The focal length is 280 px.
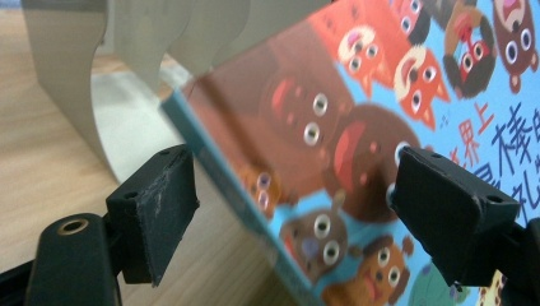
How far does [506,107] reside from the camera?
0.154 metres

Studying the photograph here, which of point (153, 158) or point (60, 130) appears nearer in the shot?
point (153, 158)

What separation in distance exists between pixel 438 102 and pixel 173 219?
0.130 metres

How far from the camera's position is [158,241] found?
0.073 metres

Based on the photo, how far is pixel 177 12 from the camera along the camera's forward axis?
0.209m

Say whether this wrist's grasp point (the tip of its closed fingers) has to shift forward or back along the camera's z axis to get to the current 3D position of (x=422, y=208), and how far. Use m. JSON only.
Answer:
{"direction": "back", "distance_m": 0.030}

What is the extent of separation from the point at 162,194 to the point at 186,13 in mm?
176

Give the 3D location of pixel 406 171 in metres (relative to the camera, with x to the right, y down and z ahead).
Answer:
(0.045, 0.006, 0.090)

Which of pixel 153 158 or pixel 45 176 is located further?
pixel 45 176

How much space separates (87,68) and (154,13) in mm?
93

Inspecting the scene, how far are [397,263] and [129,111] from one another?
0.824ft

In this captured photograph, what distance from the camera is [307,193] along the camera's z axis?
109 mm

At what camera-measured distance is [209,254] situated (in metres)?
0.182

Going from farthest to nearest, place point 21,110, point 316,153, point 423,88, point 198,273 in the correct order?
point 21,110
point 198,273
point 423,88
point 316,153

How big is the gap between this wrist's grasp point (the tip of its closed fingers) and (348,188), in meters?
0.024

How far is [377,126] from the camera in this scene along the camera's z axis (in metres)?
0.121

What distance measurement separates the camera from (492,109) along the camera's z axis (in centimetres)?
14.9

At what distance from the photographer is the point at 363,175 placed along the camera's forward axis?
4.64 inches

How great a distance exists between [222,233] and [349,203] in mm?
112

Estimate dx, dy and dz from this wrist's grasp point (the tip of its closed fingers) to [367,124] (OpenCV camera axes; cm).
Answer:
(3.2, -2.0, 0.5)

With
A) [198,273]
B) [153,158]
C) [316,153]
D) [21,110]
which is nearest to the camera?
[153,158]

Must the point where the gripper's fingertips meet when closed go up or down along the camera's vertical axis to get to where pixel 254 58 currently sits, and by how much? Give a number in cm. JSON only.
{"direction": "up", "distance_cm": 4.2}

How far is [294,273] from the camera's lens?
0.109 meters

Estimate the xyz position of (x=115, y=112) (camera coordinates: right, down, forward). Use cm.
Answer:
(-14.2, -3.7, 25.3)

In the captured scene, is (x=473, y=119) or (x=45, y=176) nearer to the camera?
(x=473, y=119)

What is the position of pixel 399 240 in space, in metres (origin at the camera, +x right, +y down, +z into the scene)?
(0.058, 0.039, 0.124)
